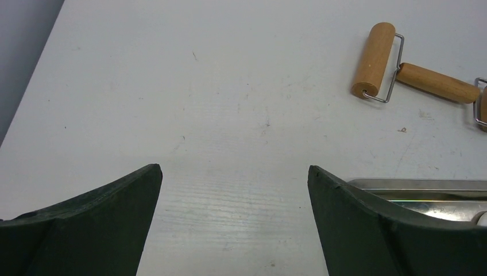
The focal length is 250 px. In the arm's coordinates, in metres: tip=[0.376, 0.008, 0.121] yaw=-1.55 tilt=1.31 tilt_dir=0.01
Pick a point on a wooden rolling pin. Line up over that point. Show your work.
Wooden rolling pin: pixel (432, 81)
Where the gripper would land: (232, 203)
Error right in the image ≈ 0.237 m
Error up in the image ≈ 0.144 m
Image right, in the arm's axes = (cos(yaw), sin(yaw)) = (cos(-1.55), sin(-1.55)) = (0.021, -1.000)
Image up, in the arm's axes = (-sin(yaw), cos(yaw)) = (1.000, 0.021)
Move = error right × image right + error up × image up = 0.237 × (0.021, -1.000) + 0.144 × (1.000, 0.021) = (0.149, -0.234) m
Target = tip + move = (0.376, 0.008) + (0.149, -0.234) = (0.525, -0.226) m
Length of the move = √(0.149² + (-0.234)²) = 0.277 m
Lined up already (within 0.02 m)? 0.277 ≥ 0.02, so no
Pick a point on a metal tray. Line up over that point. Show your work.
Metal tray: pixel (447, 199)
Where the gripper would land: (232, 203)
Error right in the image ≈ 0.228 m
Error up in the image ≈ 0.007 m
Image right, in the arm's axes = (cos(yaw), sin(yaw)) = (cos(-1.55), sin(-1.55)) = (0.021, -1.000)
Image up, in the arm's axes = (-sin(yaw), cos(yaw)) = (1.000, 0.021)
Move = error right × image right + error up × image up = 0.228 × (0.021, -1.000) + 0.007 × (1.000, 0.021) = (0.012, -0.228) m
Target = tip + move = (0.376, 0.008) + (0.012, -0.228) = (0.388, -0.220) m
Length of the move = √(0.012² + (-0.228)²) = 0.228 m
Lined up already (within 0.02 m)? 0.228 ≥ 0.02, so no
